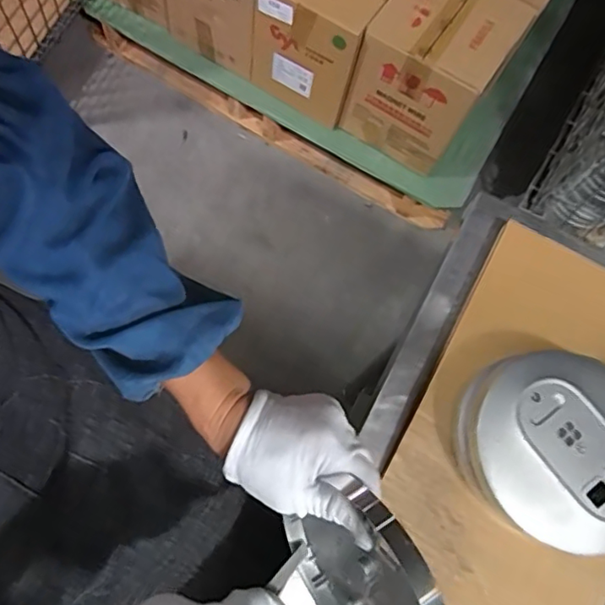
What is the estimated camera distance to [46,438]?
15.09 inches

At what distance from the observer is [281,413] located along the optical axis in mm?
352

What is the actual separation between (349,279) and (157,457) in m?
0.81

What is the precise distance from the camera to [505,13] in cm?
99.7

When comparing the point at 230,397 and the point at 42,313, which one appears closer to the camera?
the point at 230,397

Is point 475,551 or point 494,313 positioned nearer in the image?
point 475,551

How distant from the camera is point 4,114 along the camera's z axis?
0.855ft

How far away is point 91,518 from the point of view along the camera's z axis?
0.39 meters

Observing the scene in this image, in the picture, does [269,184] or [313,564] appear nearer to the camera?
[313,564]

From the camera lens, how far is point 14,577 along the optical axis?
0.37 metres

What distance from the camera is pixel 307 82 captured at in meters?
1.10

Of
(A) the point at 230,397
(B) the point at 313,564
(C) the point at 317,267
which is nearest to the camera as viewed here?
(A) the point at 230,397

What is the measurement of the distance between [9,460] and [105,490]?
0.252 feet

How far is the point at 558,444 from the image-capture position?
400 millimetres

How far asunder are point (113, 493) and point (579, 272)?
1.369 feet

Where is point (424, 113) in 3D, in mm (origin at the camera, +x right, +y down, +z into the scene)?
(221, -349, 1040)

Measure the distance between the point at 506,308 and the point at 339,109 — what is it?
0.76m

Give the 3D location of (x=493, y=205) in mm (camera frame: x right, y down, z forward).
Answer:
(174, -90, 529)

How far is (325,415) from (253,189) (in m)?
0.95

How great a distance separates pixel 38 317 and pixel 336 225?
2.876 ft

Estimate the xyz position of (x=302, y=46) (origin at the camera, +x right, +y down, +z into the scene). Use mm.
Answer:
(-2, -481, 1029)

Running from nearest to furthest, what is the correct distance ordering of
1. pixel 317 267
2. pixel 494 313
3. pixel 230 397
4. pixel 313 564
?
pixel 230 397 < pixel 313 564 < pixel 494 313 < pixel 317 267

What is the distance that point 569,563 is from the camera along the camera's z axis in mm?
421
